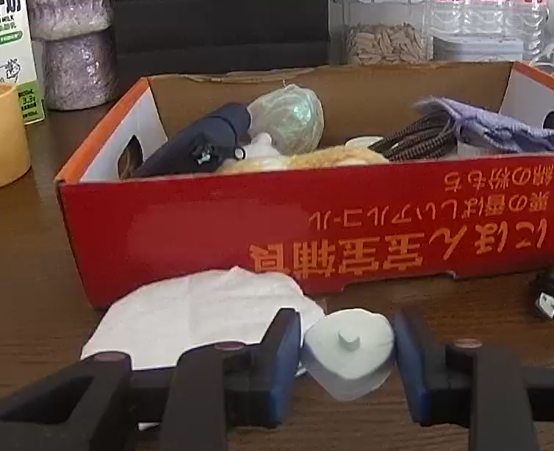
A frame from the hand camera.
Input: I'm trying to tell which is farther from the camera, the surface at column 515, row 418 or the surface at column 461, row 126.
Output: surface at column 461, row 126
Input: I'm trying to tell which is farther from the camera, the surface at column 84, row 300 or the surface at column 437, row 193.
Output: surface at column 84, row 300
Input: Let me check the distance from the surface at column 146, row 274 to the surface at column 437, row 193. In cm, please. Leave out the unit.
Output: 14.6
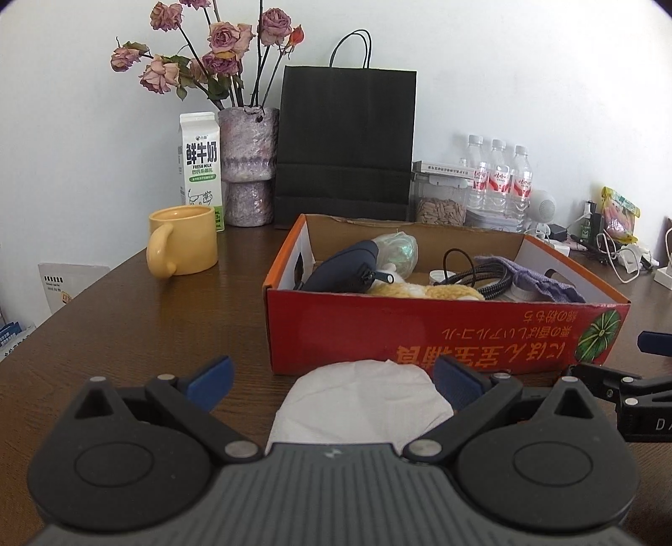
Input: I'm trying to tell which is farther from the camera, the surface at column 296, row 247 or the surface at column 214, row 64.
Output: surface at column 214, row 64
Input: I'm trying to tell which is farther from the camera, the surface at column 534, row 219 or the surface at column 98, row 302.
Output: surface at column 534, row 219
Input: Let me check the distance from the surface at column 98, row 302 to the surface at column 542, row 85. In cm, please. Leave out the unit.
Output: 99.7
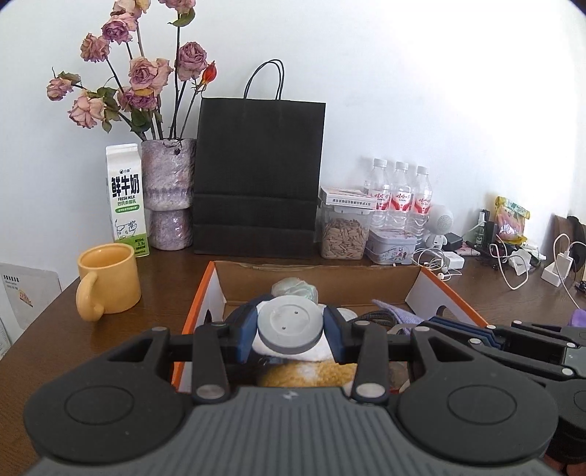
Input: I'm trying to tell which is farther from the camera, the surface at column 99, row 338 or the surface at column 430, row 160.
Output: surface at column 430, row 160
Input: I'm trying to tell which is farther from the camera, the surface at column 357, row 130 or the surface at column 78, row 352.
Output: surface at column 357, row 130
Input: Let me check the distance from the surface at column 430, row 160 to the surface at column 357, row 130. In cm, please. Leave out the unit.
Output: 22.8
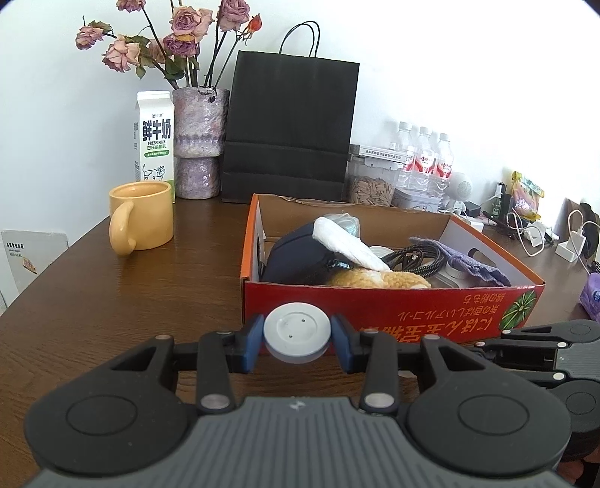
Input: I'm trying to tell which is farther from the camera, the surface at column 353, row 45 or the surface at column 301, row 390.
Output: surface at column 353, row 45
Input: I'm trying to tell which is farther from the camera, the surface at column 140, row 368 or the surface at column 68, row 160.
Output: surface at column 68, row 160
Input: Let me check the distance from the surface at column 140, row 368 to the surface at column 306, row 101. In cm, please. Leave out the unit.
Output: 55.6
